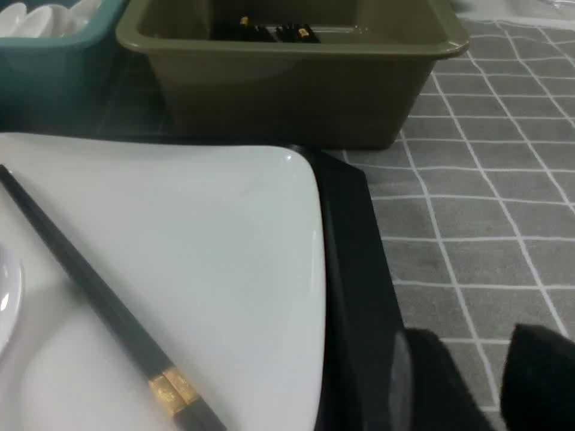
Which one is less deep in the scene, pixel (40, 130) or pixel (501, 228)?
pixel (501, 228)
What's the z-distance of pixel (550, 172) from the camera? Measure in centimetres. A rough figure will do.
Around 39 cm.
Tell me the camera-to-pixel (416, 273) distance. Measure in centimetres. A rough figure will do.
About 31 cm.
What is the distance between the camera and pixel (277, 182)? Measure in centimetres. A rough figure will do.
Looks like 34 cm.
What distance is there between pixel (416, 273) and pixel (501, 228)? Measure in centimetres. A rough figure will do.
I'd say 7 cm.
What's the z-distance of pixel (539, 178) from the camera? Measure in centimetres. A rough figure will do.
Its depth is about 38 cm.
